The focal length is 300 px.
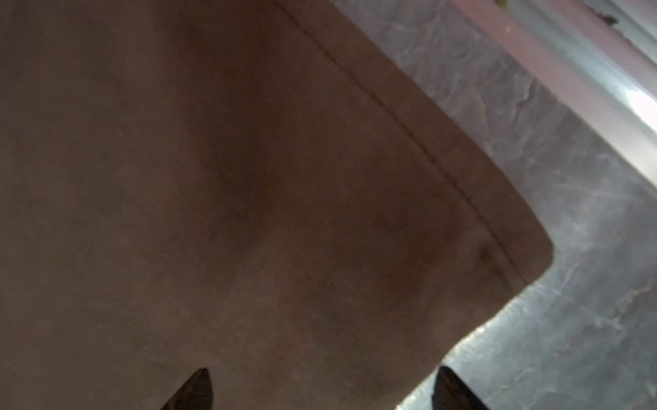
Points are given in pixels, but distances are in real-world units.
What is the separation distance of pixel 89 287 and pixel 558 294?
202 millimetres

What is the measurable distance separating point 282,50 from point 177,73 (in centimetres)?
4.4

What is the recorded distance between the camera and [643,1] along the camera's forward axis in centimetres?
15.1

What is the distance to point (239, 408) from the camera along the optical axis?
0.454 ft

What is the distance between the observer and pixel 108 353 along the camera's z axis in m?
0.141

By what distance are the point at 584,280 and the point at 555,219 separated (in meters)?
0.024

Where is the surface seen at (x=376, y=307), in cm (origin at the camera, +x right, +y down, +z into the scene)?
(2.0, 4.0, 12.5)

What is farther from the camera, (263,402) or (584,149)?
(263,402)

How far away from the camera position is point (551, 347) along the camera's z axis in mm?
120

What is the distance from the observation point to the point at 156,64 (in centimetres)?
12.4

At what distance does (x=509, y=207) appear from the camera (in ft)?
0.378

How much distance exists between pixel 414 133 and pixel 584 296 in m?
0.086

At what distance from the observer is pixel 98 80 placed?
0.421 feet

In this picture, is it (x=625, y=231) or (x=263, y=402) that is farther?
(x=263, y=402)

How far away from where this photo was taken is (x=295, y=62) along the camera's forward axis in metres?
0.120

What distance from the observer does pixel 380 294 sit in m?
0.124

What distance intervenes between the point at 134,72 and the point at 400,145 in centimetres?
11.2

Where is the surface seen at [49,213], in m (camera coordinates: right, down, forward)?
(-0.131, 0.004, 0.139)

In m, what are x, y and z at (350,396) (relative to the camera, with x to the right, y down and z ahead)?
(0.010, 0.079, 0.132)

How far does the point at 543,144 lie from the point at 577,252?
0.040m
